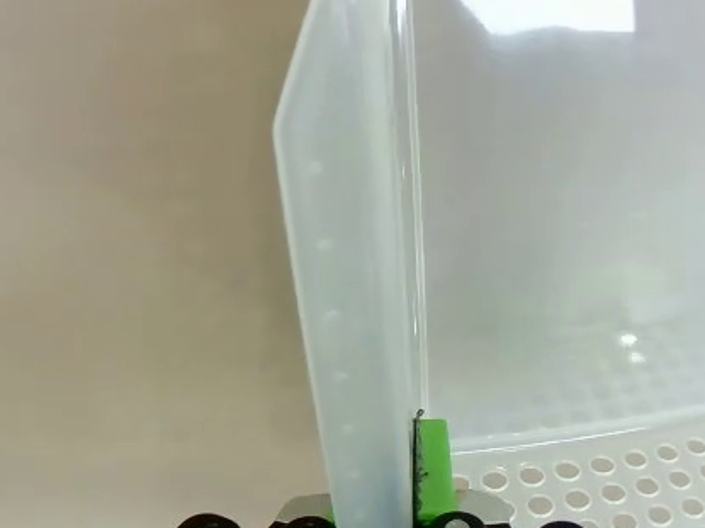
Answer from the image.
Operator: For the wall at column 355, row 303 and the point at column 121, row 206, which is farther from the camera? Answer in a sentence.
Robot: Depth comparison of the wall at column 355, row 303 and the point at column 121, row 206: the farther is the point at column 121, row 206.
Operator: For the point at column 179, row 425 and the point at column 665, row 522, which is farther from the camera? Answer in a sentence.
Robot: Depth comparison of the point at column 179, row 425 and the point at column 665, row 522: the farther is the point at column 179, row 425.
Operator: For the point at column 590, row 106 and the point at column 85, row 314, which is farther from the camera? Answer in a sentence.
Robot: Depth comparison of the point at column 590, row 106 and the point at column 85, row 314: the farther is the point at column 85, row 314.
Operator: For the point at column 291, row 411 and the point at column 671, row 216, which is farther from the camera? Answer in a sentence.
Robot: Depth comparison of the point at column 291, row 411 and the point at column 671, row 216: the farther is the point at column 291, row 411.
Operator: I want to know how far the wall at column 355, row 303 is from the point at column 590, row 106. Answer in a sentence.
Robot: A straight line from the wall at column 355, row 303 to the point at column 590, row 106 would be 10.4 cm long.
